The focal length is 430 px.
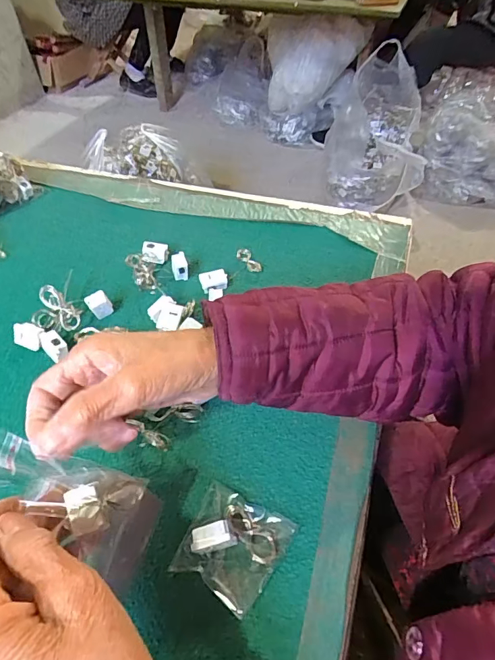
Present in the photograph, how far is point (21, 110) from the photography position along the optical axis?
2054mm

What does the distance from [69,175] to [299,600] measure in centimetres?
60.8

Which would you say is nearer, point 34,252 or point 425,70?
point 34,252

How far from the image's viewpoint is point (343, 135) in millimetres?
1491

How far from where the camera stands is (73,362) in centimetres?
26.7

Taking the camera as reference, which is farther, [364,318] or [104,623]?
[364,318]

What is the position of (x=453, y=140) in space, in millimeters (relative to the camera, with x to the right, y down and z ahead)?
(677, -624, 1424)

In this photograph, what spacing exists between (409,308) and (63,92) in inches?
99.40

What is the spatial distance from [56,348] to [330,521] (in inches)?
10.73

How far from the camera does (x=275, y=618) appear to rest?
26.3 centimetres

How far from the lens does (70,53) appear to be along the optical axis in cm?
220.1

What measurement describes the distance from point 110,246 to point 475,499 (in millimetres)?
445

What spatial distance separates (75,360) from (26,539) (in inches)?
4.01

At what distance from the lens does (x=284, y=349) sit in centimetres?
28.2

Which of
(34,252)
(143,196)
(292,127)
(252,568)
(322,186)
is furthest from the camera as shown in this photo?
(292,127)

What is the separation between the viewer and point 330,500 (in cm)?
30.9

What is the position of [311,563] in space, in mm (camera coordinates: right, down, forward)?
(42, 152, 282)

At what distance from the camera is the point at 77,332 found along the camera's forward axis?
0.41 meters

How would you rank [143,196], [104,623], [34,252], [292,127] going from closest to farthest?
[104,623] < [34,252] < [143,196] < [292,127]

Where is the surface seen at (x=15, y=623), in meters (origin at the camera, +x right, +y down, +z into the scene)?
(-0.093, 0.117, 0.174)

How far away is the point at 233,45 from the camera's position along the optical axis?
7.533 ft

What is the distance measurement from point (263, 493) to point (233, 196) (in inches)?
15.60

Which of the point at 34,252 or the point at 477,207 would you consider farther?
the point at 477,207
